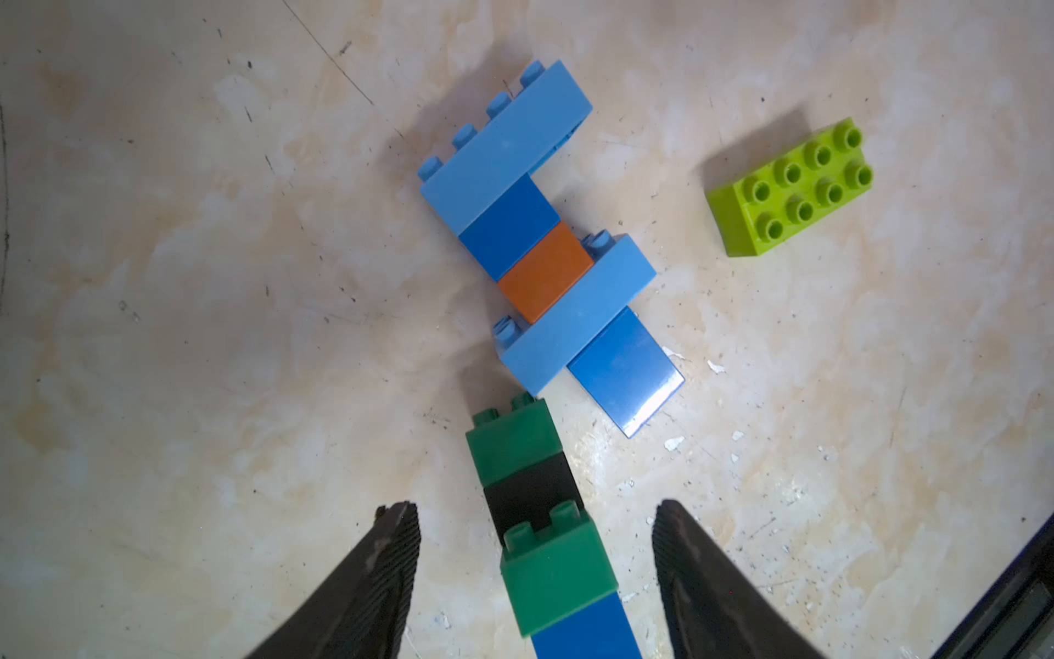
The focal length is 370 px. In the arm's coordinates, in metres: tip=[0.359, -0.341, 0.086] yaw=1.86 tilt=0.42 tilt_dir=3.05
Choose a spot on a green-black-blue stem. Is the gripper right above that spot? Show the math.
Green-black-blue stem: pixel (556, 564)
Going straight down, the gripper lands at: (514, 460)
Error right in the image ≈ 0.010 m
Error up in the image ≈ -0.022 m
Image right, in the arm's axes = (cos(yaw), sin(yaw)) = (cos(1.86), sin(1.86)) = (-0.285, 0.958)
Image up, in the arm's axes = (-sin(yaw), cos(yaw)) = (-0.958, -0.285)
Move = error right * image right + error up * image up = 0.010 * (-0.285, 0.958) + (-0.022) * (-0.958, -0.285) = (0.018, 0.016) m
Target = tip + move = (0.359, -0.341) + (0.018, 0.016) = (0.377, -0.325) m
Distance to move = sqrt(0.018^2 + 0.016^2) = 0.024 m
Lined up (within 0.02 m)? 0.024 >= 0.02, so no
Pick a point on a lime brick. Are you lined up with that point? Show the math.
Lime brick: pixel (793, 184)
Going straight down, the gripper lands at: (514, 460)
Error right in the image ≈ 0.121 m
Error up in the image ≈ 0.097 m
Image right, in the arm's axes = (cos(yaw), sin(yaw)) = (cos(1.86), sin(1.86)) = (-0.285, 0.958)
Image up, in the arm's axes = (-sin(yaw), cos(yaw)) = (-0.958, -0.285)
Move = error right * image right + error up * image up = 0.121 * (-0.285, 0.958) + 0.097 * (-0.958, -0.285) = (-0.127, 0.088) m
Target = tip + move = (0.359, -0.341) + (-0.127, 0.088) = (0.232, -0.253) m
Distance to move = sqrt((-0.127)^2 + 0.088^2) = 0.155 m
Lined up (within 0.02 m)? 0.155 >= 0.02, so no
